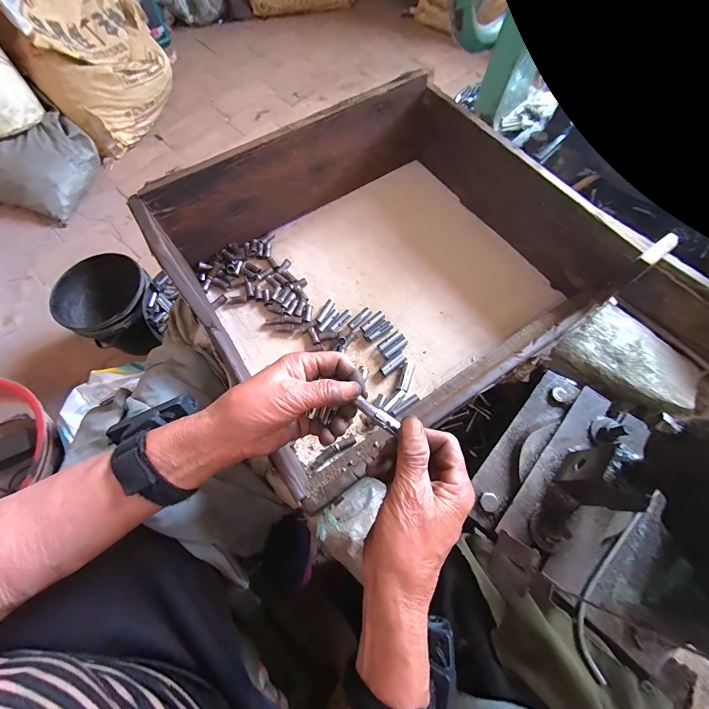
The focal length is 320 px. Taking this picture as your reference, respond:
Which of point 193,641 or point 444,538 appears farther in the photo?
point 193,641

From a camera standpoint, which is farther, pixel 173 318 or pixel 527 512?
pixel 173 318

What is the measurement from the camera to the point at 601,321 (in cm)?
42.2

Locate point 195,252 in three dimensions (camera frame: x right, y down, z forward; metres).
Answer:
(-0.225, -0.145, 0.459)

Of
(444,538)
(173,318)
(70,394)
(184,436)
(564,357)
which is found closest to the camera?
(444,538)

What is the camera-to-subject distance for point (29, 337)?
882mm

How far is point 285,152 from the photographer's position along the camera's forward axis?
1.389 feet

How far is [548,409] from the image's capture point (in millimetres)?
390

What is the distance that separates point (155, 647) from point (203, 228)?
0.482 metres

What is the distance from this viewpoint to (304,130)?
0.418 meters

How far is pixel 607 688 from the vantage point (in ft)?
0.940

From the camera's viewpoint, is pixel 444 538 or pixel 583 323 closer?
pixel 444 538

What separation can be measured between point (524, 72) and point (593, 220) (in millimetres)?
430

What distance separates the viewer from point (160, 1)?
1.646 m

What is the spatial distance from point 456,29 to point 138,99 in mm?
1235

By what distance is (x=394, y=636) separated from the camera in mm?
203

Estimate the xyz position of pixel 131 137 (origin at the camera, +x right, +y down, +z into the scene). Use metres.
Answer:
(-0.828, -0.805, 1.202)

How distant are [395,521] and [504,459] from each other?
202 millimetres

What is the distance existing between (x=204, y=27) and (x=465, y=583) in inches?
96.26

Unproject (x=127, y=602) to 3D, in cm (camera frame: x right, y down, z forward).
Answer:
(-23.2, 25.4, 33.2)

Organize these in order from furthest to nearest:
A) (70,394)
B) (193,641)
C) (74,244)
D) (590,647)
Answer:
(74,244), (70,394), (193,641), (590,647)

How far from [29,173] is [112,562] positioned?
1189 mm

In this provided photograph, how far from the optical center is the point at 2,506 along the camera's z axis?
0.244 m
